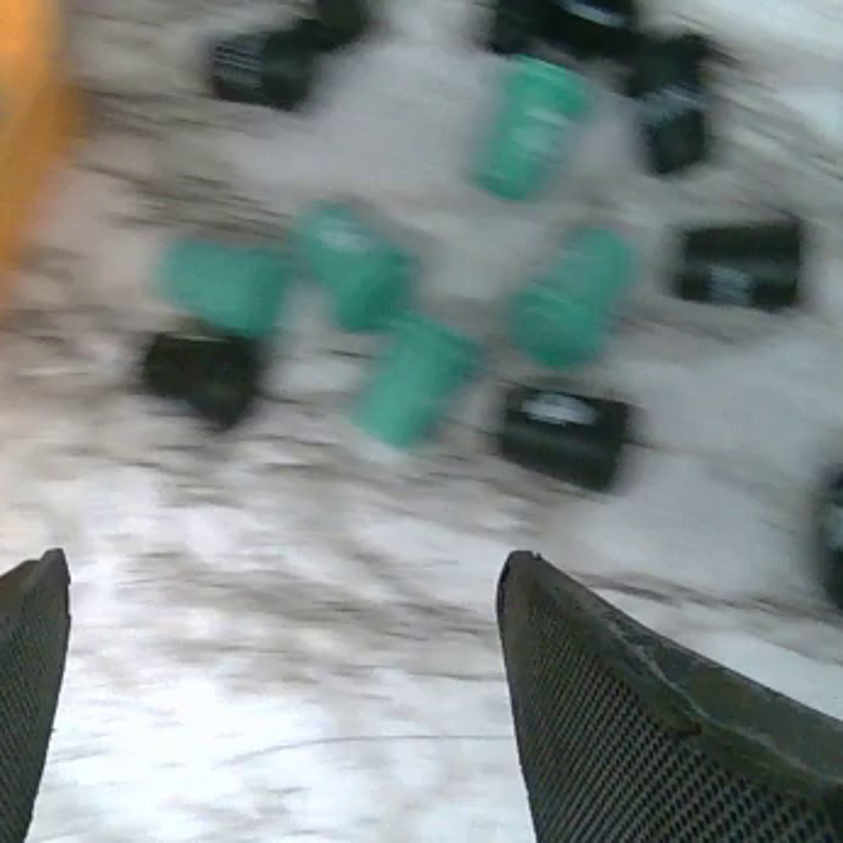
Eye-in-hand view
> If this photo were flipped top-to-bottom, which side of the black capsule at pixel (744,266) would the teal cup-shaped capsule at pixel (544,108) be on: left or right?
Left.
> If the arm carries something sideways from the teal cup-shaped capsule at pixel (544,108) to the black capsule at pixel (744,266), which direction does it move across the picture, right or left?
Right.
